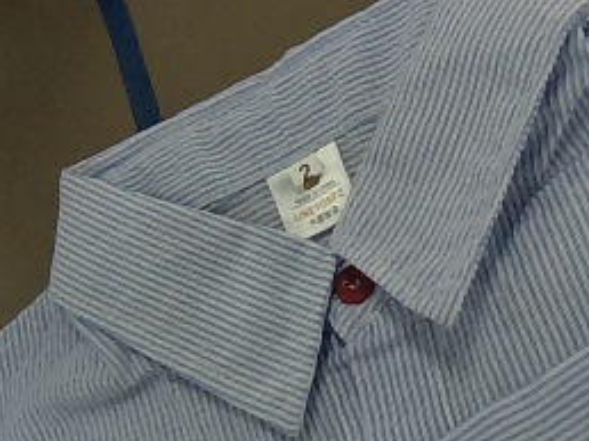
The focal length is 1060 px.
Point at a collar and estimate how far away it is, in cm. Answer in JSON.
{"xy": [441, 67], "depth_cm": 30.3}
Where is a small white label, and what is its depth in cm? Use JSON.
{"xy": [311, 188], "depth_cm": 32.6}
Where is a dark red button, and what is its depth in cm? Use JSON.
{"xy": [350, 284], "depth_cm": 30.9}
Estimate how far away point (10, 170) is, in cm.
37.6
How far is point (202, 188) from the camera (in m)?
0.34
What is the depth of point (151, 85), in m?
0.36
